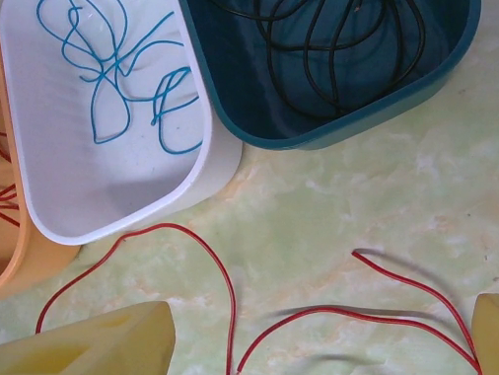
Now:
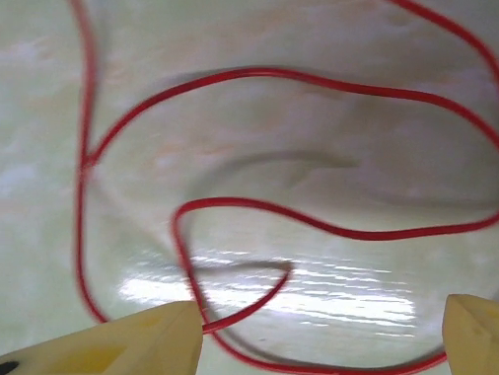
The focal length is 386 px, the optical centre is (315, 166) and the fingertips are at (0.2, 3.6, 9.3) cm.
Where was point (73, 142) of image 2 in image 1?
[224, 352]
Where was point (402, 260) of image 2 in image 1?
out of view
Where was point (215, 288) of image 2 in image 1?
out of view
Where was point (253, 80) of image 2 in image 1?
[319, 314]
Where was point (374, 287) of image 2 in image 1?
out of view
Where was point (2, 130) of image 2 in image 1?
[186, 345]
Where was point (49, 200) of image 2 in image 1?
out of view
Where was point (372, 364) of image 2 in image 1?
out of view
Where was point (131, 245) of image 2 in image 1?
out of view
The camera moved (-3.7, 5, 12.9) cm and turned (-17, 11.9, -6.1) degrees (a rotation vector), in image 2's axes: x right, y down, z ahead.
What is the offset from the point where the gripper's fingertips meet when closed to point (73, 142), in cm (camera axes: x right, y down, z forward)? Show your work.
Match in image 1: (224, 352)
Lens distortion: small
With the camera's turn undone = (224, 352) rotated by (17, -11.9, 6.1) degrees = (132, 219)
Parallax in y = 219 - 142 = 77 px
Pixels from centre = 219 - 166 = 53 px
Depth = (focal length * move down - pixels from centre * move ahead) / parallax = (386 * 5 - 53 * 12.9) / 77 = (1930 - 683.7) / 77 = 1246.3 / 77 = 16.2 cm
Right of the camera = (x - centre x) * depth / focal length = (73 - 315) * 16.2 / 386 = -10.2 cm
Down from the camera = (y - centre y) * depth / focal length = (142 - 166) * 16.2 / 386 = -1.0 cm
Offset = (right, down, depth) - fingertips = (-10.2, -1.0, 16.2) - (0.2, 3.6, 9.3) = (-10.4, -4.6, 6.9) cm
Between the fingers? no
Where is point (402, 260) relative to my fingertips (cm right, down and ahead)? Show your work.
Match in image 1: out of view, so can't triangulate
Depth ≈ 15.0 cm
Right of the camera = (x - centre x) * depth / focal length = (402 - 315) * 15.0 / 386 = 3.4 cm
Down from the camera = (y - centre y) * depth / focal length = (260 - 166) * 15.0 / 386 = 3.7 cm
Offset = (right, down, depth) - fingertips = (3.4, 3.7, 15.0) - (0.2, 3.6, 9.3) = (3.2, 0.1, 5.7) cm
Between the fingers? no
